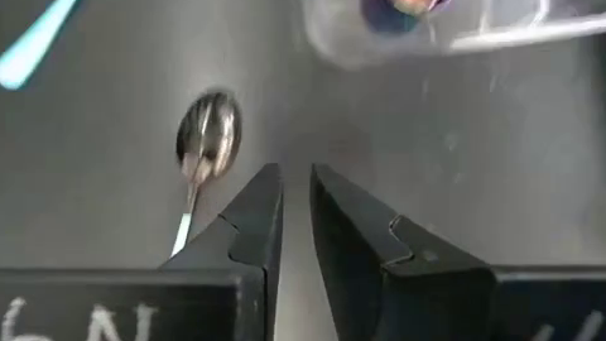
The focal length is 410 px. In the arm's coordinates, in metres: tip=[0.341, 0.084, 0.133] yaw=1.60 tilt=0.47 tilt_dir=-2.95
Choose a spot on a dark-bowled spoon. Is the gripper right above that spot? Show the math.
Dark-bowled spoon: pixel (206, 137)
Spot straight below the gripper: (301, 169)
Gap right in the image ≈ -0.055 m
Gap up in the image ≈ 0.019 m
Image right, in the arm's axes = (cos(yaw), sin(yaw)) = (cos(1.60), sin(1.60)) = (-0.029, 1.000)
Image up, in the arm's axes = (-sin(yaw), cos(yaw)) = (-1.000, -0.029)
Move = gap right × image right + gap up × image up = -0.055 × (-0.029, 1.000) + 0.019 × (-1.000, -0.029) = (-0.017, -0.056) m
New position = tip + move = (0.341, 0.084) + (-0.017, -0.056) = (0.324, 0.028) m
Length of the move = √((-0.017)² + (-0.056)²) = 0.059 m
Lined up (within 0.02 m)? 0.059 ≥ 0.02, so no
